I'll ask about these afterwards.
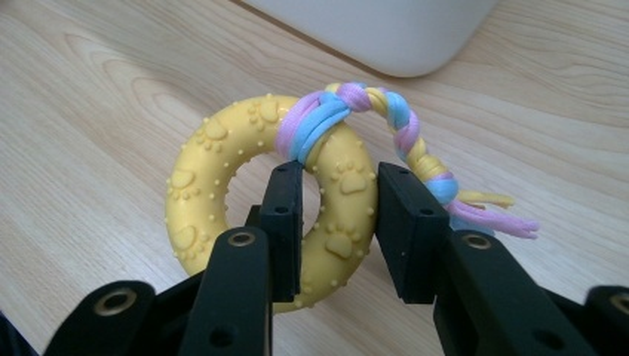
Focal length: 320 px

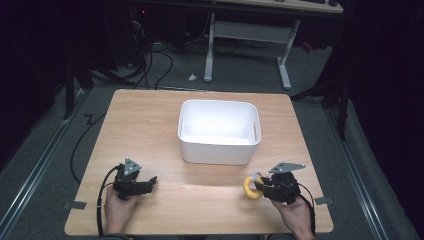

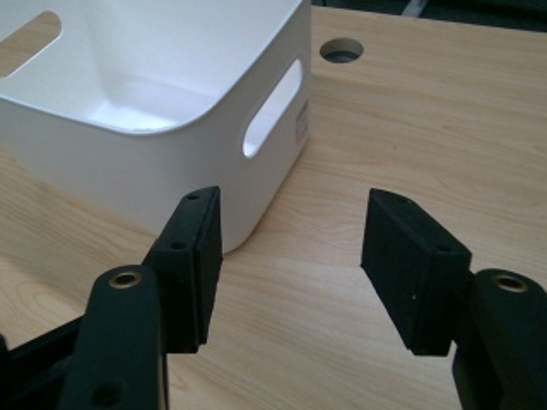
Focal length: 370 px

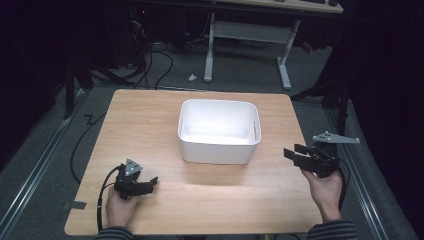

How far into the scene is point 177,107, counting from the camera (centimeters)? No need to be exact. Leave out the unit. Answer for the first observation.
20
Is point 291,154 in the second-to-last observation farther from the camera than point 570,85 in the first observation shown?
Yes
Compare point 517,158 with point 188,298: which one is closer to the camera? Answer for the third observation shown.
point 188,298
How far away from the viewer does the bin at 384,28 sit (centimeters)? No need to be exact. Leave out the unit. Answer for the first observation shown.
17
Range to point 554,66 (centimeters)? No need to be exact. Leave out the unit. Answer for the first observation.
19
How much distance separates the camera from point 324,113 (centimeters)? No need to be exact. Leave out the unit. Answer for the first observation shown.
10
